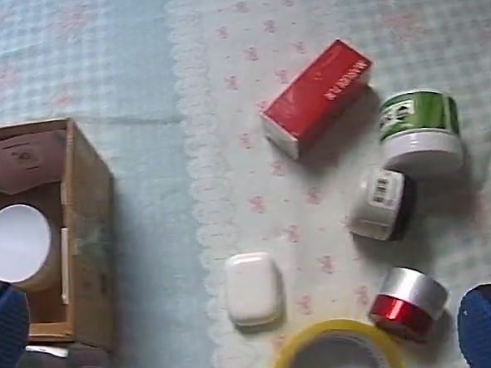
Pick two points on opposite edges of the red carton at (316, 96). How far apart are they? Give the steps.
Real span ~ 4.8 cm
Opposite edges: (296, 78), (336, 115)
Apparent span = sqrt((336 - 296)**2 + (115 - 78)**2) = 54 px
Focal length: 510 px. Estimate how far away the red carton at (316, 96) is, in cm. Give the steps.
Distance from the camera = focal length * real span / apparent span = 510 * 4.8 / 54 = 45.3 cm
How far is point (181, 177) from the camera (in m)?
0.46
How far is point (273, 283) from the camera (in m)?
0.39
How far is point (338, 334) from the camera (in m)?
0.35
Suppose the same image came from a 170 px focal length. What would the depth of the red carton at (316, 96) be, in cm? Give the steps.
Distance from the camera = focal length * real span / apparent span = 170 * 4.8 / 54 = 15.1 cm
